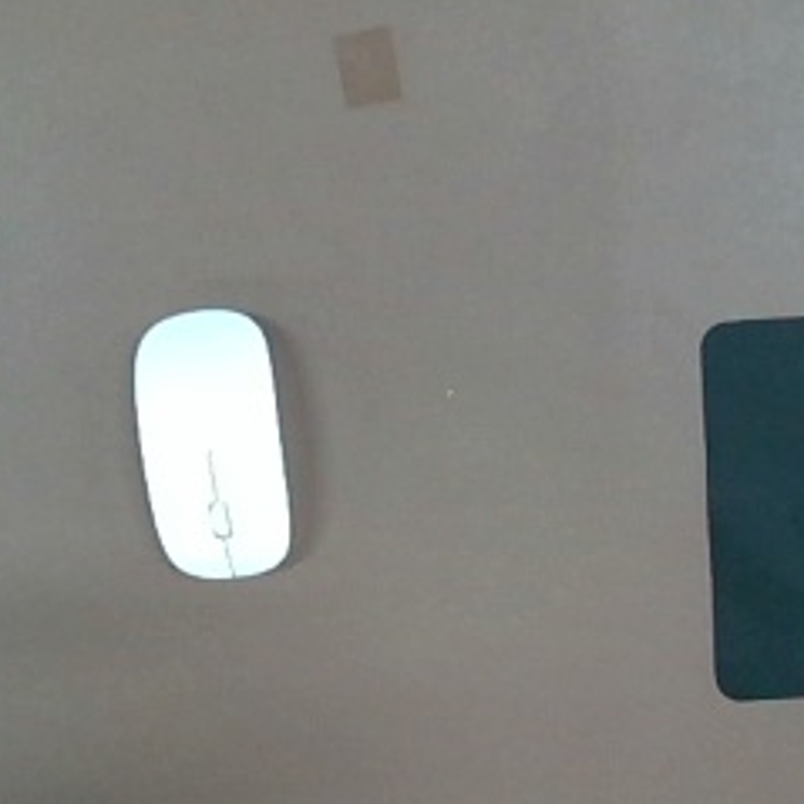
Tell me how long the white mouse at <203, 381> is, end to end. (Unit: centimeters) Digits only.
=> 11.4
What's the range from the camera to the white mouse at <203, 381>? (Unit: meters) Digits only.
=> 0.545
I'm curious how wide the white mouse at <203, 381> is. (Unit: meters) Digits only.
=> 0.059
